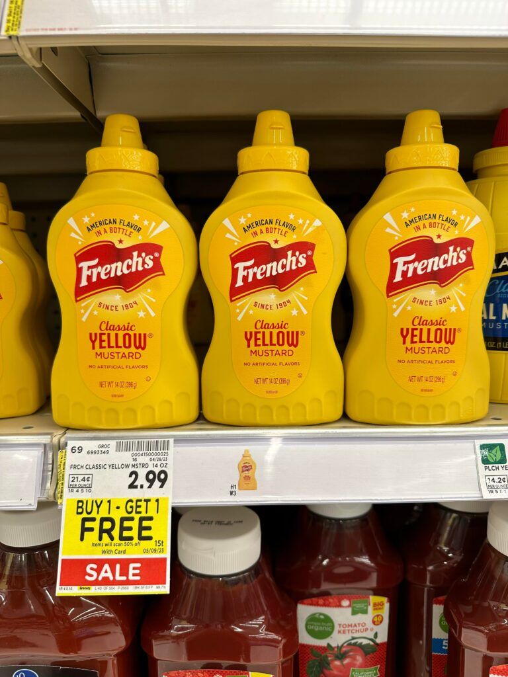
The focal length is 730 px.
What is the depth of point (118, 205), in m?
0.437
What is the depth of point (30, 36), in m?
0.376
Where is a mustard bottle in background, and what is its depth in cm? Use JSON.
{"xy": [273, 289], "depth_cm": 44.6}
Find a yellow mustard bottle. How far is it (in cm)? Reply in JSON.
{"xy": [123, 293], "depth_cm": 44.2}
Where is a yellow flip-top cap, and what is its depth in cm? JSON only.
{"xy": [423, 145], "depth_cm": 44.2}
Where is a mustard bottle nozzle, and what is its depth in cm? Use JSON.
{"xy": [273, 129], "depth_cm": 44.8}
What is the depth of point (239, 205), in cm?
44.2
